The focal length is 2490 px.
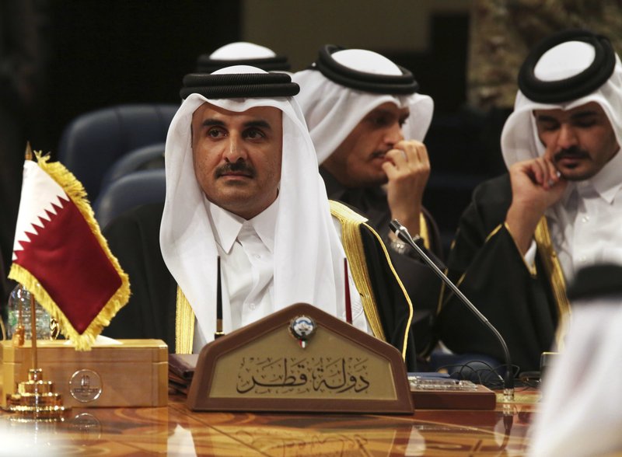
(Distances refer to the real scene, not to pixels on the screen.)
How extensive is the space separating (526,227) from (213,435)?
4099 millimetres

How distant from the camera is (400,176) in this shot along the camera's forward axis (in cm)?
874

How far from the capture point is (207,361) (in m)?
4.71

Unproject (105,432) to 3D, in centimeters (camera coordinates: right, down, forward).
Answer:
(-36, 36, 439)

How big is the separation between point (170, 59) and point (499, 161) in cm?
290

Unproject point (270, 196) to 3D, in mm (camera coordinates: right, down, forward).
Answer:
(-109, -86, 6629)

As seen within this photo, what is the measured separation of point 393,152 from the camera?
8.87 m

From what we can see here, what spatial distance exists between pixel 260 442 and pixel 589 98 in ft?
14.5

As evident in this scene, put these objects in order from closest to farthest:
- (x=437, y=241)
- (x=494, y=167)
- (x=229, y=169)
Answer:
(x=229, y=169) → (x=437, y=241) → (x=494, y=167)

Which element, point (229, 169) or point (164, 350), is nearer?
point (164, 350)

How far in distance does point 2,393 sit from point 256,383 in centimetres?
51

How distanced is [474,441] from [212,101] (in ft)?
7.40

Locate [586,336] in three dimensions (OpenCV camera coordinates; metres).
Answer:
(0.32, 0.12, 2.89)

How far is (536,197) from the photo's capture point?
834cm

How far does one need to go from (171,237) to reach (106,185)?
3148mm

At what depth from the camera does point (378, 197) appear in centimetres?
919

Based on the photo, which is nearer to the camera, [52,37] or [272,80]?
[272,80]

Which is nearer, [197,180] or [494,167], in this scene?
[197,180]

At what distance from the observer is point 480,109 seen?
13695mm

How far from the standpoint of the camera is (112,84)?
49.2 feet

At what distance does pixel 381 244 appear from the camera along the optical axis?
6.71 metres

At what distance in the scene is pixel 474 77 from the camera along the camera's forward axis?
14.0m

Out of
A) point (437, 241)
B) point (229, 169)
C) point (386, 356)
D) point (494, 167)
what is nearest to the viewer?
point (386, 356)
